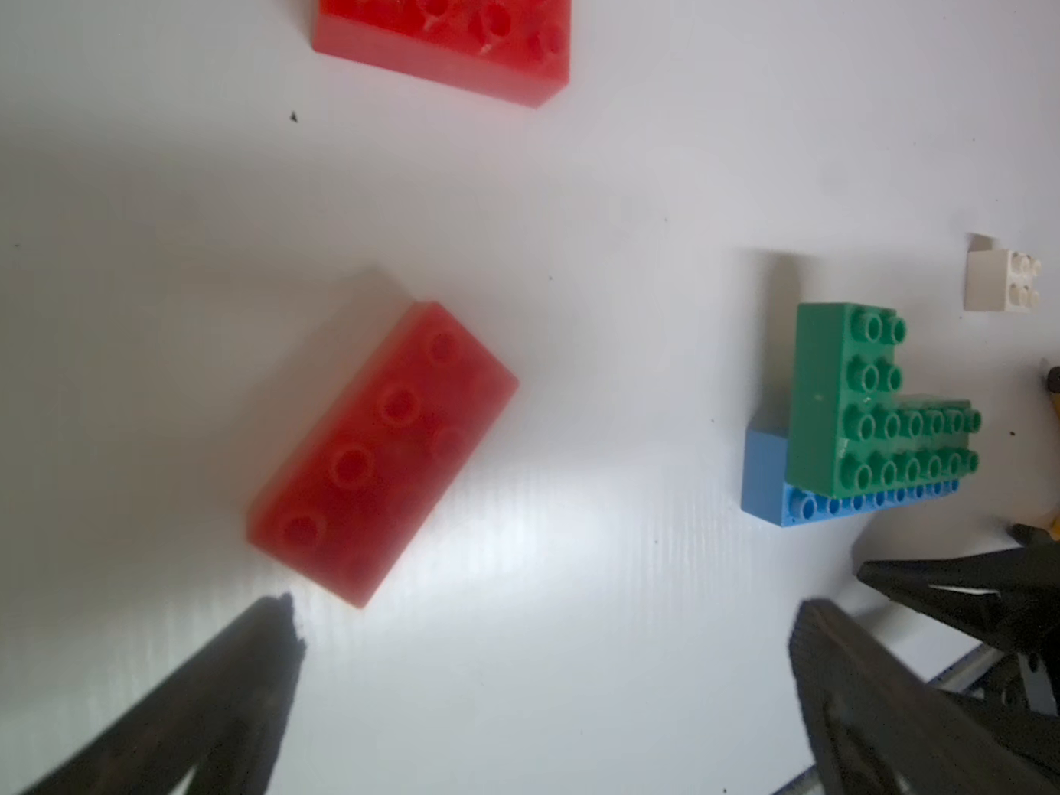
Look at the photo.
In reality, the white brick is 4 cm wide.
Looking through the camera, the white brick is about 28 cm away.
